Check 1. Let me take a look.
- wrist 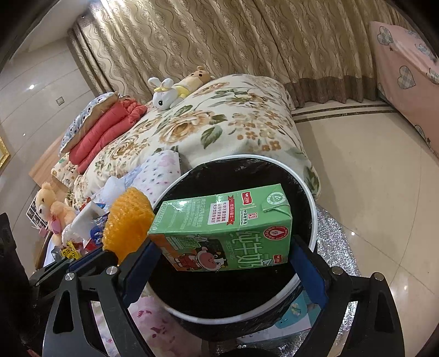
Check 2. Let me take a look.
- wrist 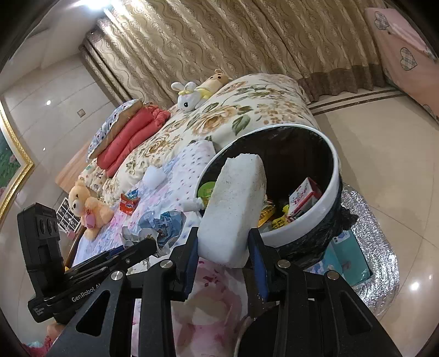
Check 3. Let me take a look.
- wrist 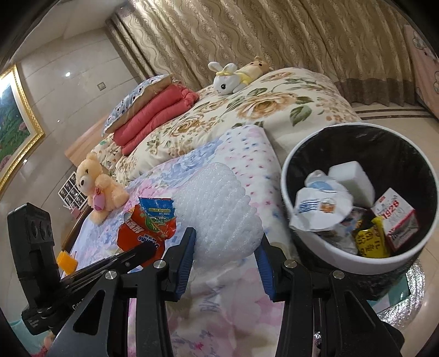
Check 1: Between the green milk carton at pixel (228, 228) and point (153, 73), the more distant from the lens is point (153, 73).
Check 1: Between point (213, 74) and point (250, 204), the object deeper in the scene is point (213, 74).
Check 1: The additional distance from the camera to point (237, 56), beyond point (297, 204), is 35.1 inches.
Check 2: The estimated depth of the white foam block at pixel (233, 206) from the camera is 4.6 inches.
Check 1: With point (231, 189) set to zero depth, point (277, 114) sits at 8.7 inches.
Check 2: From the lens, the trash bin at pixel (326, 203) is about 5.5 inches away.
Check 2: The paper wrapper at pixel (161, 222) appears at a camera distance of 6.8 inches.
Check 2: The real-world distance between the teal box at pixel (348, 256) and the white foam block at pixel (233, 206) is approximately 12.4 inches.
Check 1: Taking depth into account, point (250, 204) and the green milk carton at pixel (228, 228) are 0.8 inches apart.
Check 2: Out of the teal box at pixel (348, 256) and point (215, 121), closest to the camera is the teal box at pixel (348, 256).
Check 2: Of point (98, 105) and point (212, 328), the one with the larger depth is point (98, 105).
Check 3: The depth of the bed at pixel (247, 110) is 17.7 inches.
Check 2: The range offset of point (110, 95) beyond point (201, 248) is 55.8 inches.
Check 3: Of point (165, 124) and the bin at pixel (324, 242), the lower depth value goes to the bin at pixel (324, 242).
